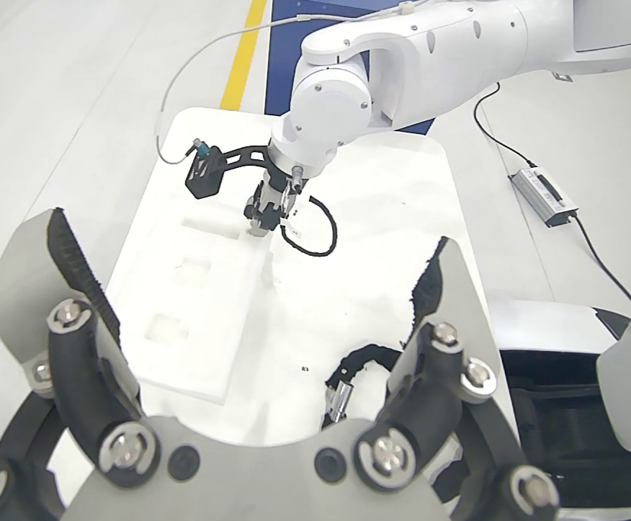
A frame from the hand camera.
> Check which of the surface at <489, 287> and the surface at <117, 224> is farther from the camera.
surface at <489, 287>
> From the camera, how far is the surface at <230, 100> (feet)? Digits only.
5.3
> Looking at this photo, is the surface at <585, 163> or the surface at <528, 228> farther from where the picture was taken?
surface at <585, 163>
> Where along the depth axis is the surface at <124, 167>, counting from the camera (feet)? Digits only.
4.3
> Find the depth of the surface at <513, 264>. Give it in feet. Digits only.
4.8
